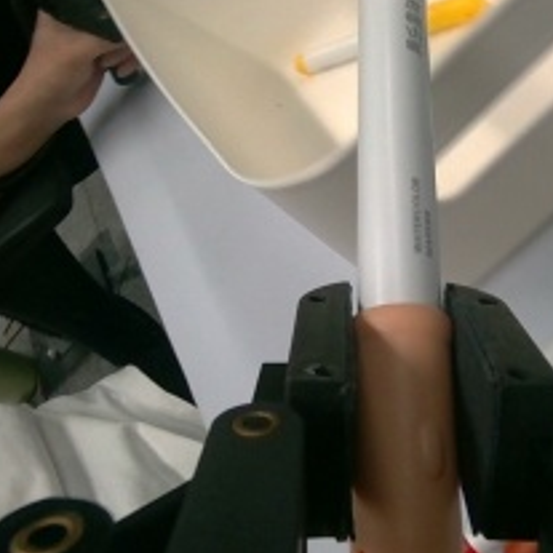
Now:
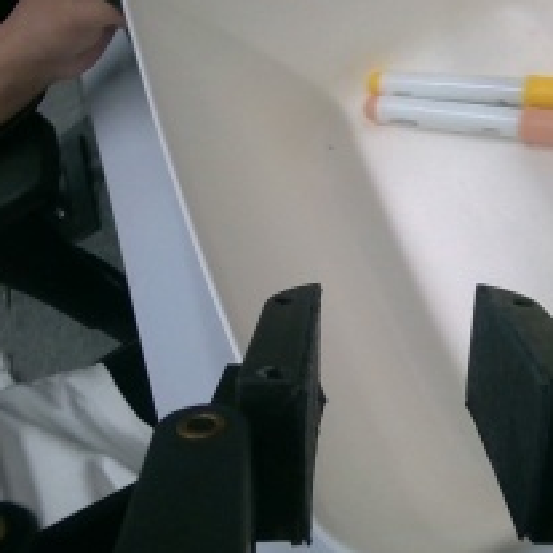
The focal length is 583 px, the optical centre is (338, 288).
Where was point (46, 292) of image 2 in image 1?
[75, 324]
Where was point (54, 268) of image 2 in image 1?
[79, 299]
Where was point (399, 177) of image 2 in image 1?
[334, 108]
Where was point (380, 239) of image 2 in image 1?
[325, 150]
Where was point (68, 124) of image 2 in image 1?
[83, 241]
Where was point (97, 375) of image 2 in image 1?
[126, 372]
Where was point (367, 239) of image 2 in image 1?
[315, 152]
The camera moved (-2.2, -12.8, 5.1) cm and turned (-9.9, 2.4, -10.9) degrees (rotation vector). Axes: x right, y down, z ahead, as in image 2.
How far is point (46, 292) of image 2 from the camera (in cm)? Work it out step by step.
Same point in image 1: (75, 324)
Lens distortion: small
With the camera's turn undone = (75, 324) rotated by (9.9, -2.4, 10.9) degrees = (49, 169)
Shift in y = 169 − 292 = -123 px
Pixels from centre = 169 − 288 = -119 px
Depth = (focal length × move down − pixels from centre × move ahead) ÷ shift = (583 × (-12.8) − (-119) × 5.1) ÷ (-123) = (-7462.4 − (-606.9)) ÷ (-123) = -6855.5 ÷ (-123) = 55.7 cm
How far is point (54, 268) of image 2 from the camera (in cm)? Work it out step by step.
Same point in image 1: (79, 299)
Lens distortion: small
With the camera's turn undone = (79, 299) rotated by (9.9, -2.4, 10.9) degrees = (56, 143)
Shift in y = 143 − 268 = -125 px
Pixels from centre = 143 − 288 = -145 px
Depth = (focal length × move down − pixels from centre × move ahead) ÷ shift = (583 × (-12.8) − (-145) × 5.1) ÷ (-125) = (-7462.4 − (-739.5)) ÷ (-125) = -6722.9 ÷ (-125) = 53.8 cm
